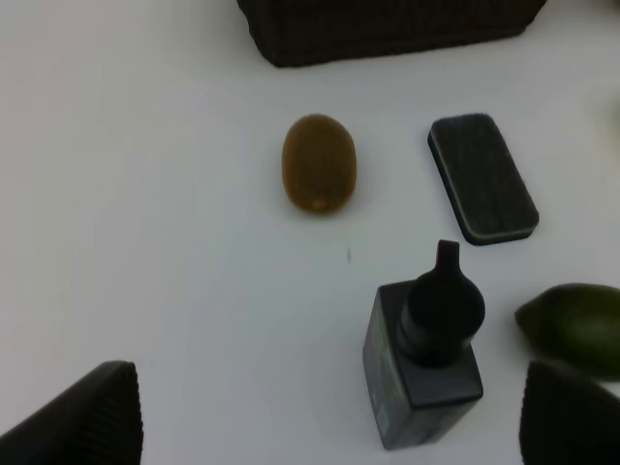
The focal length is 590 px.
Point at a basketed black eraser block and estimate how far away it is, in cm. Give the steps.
Location: (494, 207)
Edges: (448, 191), (516, 166)
Span in the image = √((516 − 448)² + (191 − 166)²) = 72 px
Physical span ≈ 5.5 cm
Depth = focal length × physical span ÷ span in the image = 590 × 5.5 ÷ 72 = 45.1 cm
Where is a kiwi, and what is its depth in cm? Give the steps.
Location: (320, 162)
Edges: (282, 164), (356, 164)
Span in the image = 356 − 282 = 74 px
Physical span ≈ 5.3 cm
Depth = focal length × physical span ÷ span in the image = 590 × 5.3 ÷ 74 = 42.3 cm
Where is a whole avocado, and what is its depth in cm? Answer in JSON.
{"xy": [572, 324], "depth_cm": 34.2}
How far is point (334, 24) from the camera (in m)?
0.456
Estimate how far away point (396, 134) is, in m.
0.467
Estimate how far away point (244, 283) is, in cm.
40.1
